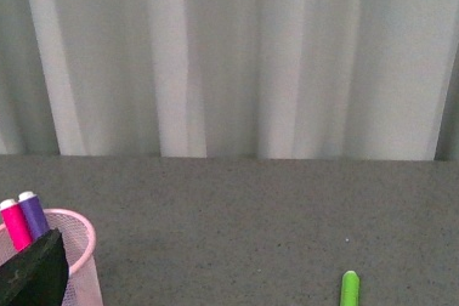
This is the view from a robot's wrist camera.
Input: How close are the fingertips to the green marker seen at (351, 283), distance-wise? Reply in plain English.
Output: I'd put it at 38.1 centimetres.
Input: sideways move needed to align with the purple pen seen at (29, 204)? Reply in plain English.
Output: My estimate is 14.5 centimetres left.
Input: would 40 centimetres of forward travel leave the gripper short of the purple pen seen at (29, 204)
Write 1 for yes and 0 for no.
Output: 0
